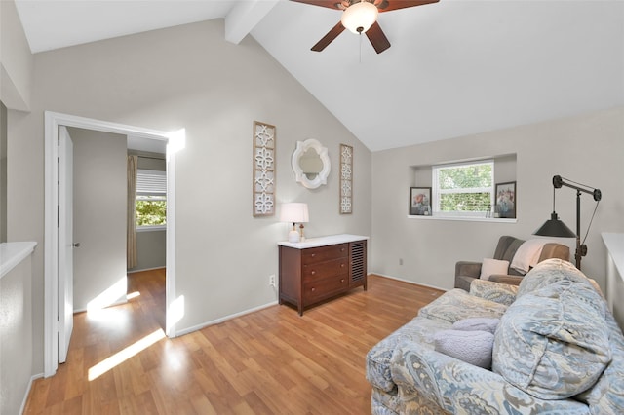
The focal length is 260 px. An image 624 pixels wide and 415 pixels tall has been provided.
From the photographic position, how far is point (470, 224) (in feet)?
11.8

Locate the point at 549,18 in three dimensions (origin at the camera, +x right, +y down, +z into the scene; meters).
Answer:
(1.90, -1.52, 2.07)

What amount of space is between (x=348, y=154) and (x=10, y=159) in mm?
3743

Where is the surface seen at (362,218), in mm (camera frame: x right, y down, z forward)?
(887, 198, 4574)

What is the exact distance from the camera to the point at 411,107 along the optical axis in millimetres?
3453

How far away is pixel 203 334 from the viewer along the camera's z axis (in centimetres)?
257

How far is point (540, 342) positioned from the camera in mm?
886

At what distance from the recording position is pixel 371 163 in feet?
15.7

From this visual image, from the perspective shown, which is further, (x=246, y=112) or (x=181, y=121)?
(x=246, y=112)

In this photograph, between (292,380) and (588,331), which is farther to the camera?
(292,380)

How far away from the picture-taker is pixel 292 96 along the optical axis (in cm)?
355

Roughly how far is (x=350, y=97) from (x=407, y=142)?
1225 mm

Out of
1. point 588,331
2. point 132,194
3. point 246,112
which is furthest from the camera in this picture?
point 132,194

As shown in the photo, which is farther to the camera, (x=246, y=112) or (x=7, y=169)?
(x=246, y=112)

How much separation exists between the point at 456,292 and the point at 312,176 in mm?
2288

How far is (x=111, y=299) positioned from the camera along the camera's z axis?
10.8ft

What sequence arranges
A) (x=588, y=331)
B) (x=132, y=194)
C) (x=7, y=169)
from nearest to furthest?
(x=588, y=331) → (x=7, y=169) → (x=132, y=194)

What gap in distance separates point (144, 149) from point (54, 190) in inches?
136

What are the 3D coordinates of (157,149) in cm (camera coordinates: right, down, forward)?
(-297, -112, 498)

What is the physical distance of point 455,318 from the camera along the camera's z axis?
6.15 feet

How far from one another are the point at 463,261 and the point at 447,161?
57.5 inches

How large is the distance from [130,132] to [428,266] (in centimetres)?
415

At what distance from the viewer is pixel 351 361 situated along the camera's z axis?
6.93 feet
